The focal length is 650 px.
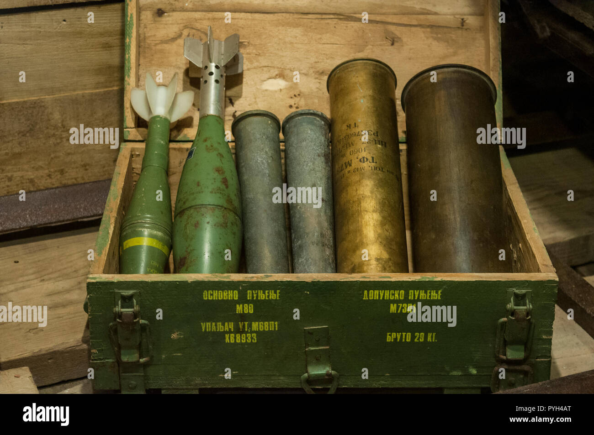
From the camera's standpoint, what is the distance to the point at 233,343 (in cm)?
158

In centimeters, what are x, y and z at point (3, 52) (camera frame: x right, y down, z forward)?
(-110, -62, 244)

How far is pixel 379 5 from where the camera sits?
2416mm

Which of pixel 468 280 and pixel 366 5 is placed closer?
pixel 468 280

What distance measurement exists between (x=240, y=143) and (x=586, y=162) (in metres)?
1.67

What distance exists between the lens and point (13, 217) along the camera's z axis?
2406mm

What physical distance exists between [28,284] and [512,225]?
166 cm

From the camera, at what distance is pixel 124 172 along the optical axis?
77.4 inches

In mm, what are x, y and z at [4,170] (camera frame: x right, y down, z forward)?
(-1116, -180, 2479)

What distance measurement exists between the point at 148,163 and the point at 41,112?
0.80 meters

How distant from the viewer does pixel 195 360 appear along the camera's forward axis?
1587 millimetres

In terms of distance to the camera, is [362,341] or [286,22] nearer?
[362,341]

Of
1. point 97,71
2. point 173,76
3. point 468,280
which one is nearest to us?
point 468,280

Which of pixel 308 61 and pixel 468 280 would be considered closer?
pixel 468 280

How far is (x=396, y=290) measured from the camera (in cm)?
154

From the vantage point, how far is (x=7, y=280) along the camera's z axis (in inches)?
91.2

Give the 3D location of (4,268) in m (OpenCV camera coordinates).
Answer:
(-1.06, 0.18, 2.35)

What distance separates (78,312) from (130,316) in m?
0.86

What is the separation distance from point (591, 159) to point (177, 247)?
6.62 feet

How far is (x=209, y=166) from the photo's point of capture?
1.88 m

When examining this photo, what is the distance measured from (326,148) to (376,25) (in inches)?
25.1

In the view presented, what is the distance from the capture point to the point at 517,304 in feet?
5.08

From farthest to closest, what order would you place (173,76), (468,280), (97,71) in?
(97,71) > (173,76) > (468,280)
